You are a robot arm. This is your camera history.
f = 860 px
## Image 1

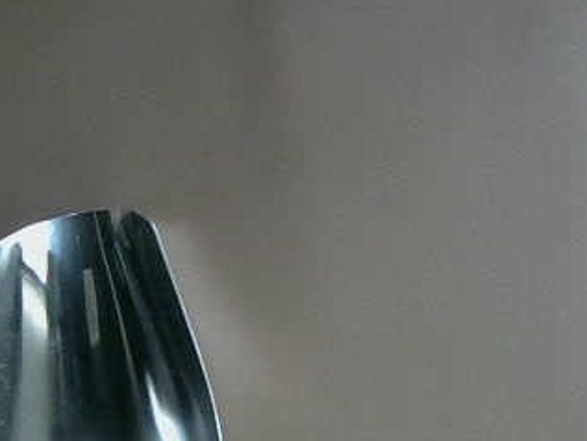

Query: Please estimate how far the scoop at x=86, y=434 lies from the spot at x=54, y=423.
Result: As the crow flies, the scoop at x=86, y=434 to the spot at x=54, y=423 is 1.3 cm.
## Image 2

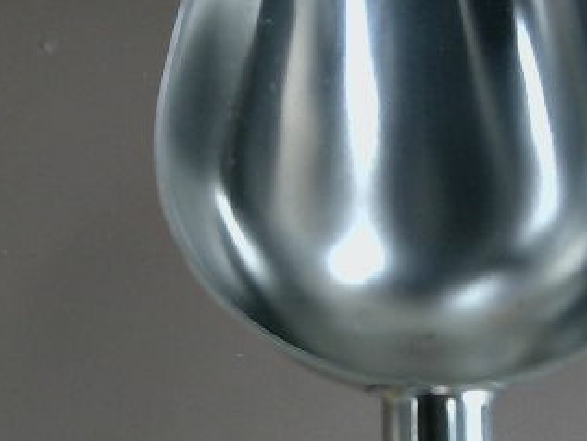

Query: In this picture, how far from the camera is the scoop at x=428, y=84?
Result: As far as I can tell, the scoop at x=428, y=84 is 14.1 cm from the camera.
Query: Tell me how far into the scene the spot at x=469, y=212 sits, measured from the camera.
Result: The range from the camera to the spot at x=469, y=212 is 13.8 cm.
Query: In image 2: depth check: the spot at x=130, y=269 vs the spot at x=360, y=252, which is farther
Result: Comparing the spot at x=130, y=269 with the spot at x=360, y=252, the object at greater depth is the spot at x=130, y=269.
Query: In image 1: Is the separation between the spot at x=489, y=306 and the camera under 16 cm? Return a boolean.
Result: false
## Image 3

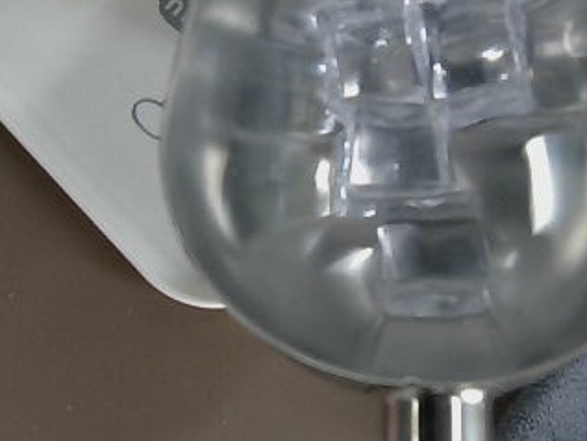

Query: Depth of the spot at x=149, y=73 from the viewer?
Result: The camera sees the spot at x=149, y=73 at a depth of 33.7 cm.
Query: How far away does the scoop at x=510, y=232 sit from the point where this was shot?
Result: Seen from the camera, the scoop at x=510, y=232 lies at a depth of 14.5 cm.
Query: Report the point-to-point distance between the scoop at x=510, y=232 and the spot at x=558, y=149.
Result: The distance from the scoop at x=510, y=232 to the spot at x=558, y=149 is 1.9 cm.
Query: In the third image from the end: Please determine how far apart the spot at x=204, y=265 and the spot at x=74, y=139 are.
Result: The direct distance between the spot at x=204, y=265 and the spot at x=74, y=139 works out to 7.4 cm.
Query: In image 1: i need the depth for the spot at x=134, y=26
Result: The camera is separated from the spot at x=134, y=26 by 36.0 cm.
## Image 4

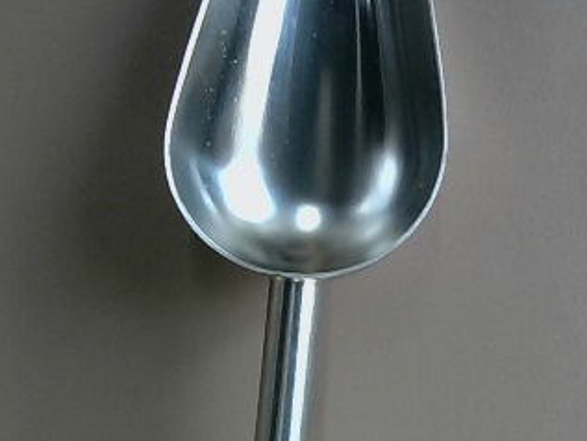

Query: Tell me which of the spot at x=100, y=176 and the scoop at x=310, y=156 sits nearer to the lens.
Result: Of the scoop at x=310, y=156 and the spot at x=100, y=176, the one nearer the lens is the scoop at x=310, y=156.
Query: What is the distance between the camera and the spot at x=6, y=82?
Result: The distance between the camera and the spot at x=6, y=82 comes out to 35.0 cm.
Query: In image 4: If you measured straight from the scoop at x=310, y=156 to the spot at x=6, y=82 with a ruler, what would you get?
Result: Going straight from the scoop at x=310, y=156 to the spot at x=6, y=82 covers 13.4 cm.
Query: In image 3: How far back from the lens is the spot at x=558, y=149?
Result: The distance between the lens and the spot at x=558, y=149 is 15.1 cm.
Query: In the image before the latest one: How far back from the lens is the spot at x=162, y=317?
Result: The camera depth at the spot at x=162, y=317 is 31.8 cm.
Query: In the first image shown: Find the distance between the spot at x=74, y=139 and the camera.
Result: The z-distance from the camera to the spot at x=74, y=139 is 35.9 cm.
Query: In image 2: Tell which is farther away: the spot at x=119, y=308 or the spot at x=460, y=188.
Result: Given the spot at x=119, y=308 and the spot at x=460, y=188, the farther one from the lens is the spot at x=119, y=308.
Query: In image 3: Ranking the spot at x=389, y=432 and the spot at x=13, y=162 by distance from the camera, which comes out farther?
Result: Checking the spot at x=389, y=432 against the spot at x=13, y=162, the farther from the camera turns out to be the spot at x=13, y=162.
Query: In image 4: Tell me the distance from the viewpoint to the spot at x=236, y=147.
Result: As far as I can tell, the spot at x=236, y=147 is 29.7 cm from the camera.
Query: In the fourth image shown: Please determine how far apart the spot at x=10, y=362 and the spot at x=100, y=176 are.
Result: The straight-line distance between the spot at x=10, y=362 and the spot at x=100, y=176 is 8.2 cm.
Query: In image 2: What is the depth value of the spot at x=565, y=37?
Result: The distance from the camera to the spot at x=565, y=37 is 15.2 cm.
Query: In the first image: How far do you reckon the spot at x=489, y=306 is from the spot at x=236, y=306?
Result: The distance separating the spot at x=489, y=306 and the spot at x=236, y=306 is roughly 10.2 cm.
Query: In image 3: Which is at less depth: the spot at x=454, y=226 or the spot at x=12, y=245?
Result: Between the spot at x=12, y=245 and the spot at x=454, y=226, the nearer to the camera turns out to be the spot at x=454, y=226.
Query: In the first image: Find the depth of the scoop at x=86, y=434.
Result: The scoop at x=86, y=434 appears at a camera distance of 32.5 cm.
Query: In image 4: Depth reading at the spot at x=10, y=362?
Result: The camera depth at the spot at x=10, y=362 is 34.9 cm.
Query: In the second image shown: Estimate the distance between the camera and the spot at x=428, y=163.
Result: The distance between the camera and the spot at x=428, y=163 comes out to 13.9 cm.
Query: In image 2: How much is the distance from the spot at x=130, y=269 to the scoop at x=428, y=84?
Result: Going straight from the spot at x=130, y=269 to the scoop at x=428, y=84 covers 27.1 cm.
